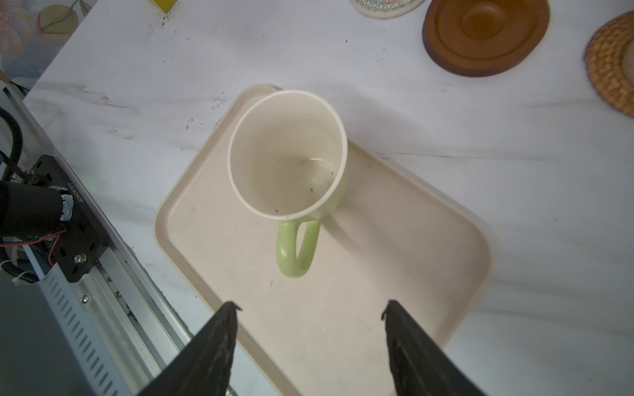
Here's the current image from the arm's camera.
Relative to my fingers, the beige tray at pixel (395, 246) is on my right.
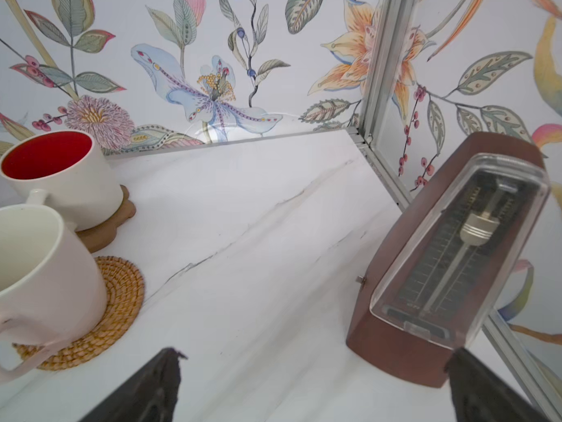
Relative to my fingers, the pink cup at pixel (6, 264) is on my left.
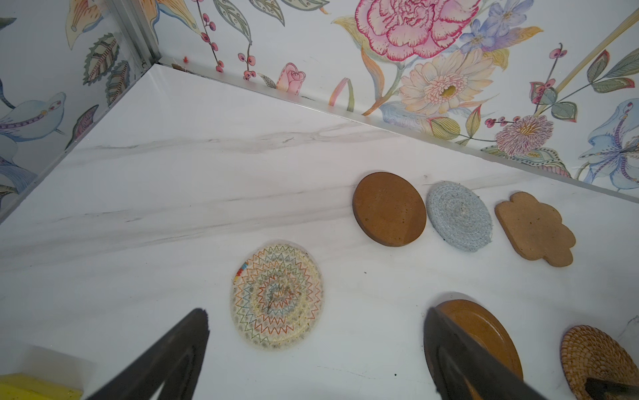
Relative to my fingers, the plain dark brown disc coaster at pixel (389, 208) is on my right.
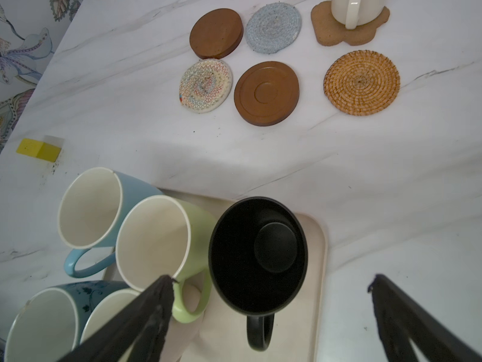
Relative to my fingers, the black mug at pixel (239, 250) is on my left.
